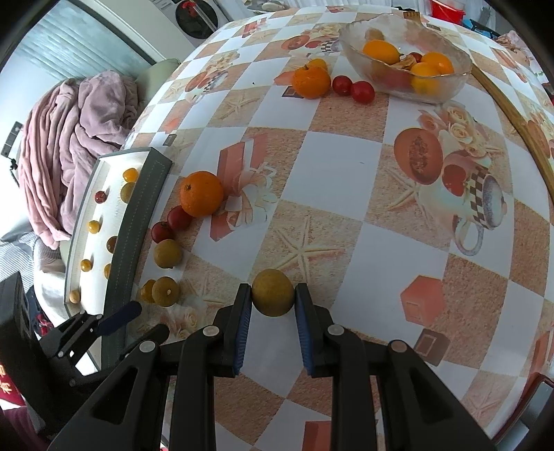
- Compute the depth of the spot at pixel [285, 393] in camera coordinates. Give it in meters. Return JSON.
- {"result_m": 0.120}
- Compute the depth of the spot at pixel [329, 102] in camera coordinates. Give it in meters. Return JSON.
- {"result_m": 0.162}
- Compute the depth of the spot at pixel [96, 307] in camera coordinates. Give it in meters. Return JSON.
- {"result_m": 0.233}
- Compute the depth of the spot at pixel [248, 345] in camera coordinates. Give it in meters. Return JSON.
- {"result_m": 0.140}
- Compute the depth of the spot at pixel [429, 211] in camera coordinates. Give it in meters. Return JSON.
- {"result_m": 0.113}
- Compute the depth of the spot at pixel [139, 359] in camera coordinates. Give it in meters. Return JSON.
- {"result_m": 0.057}
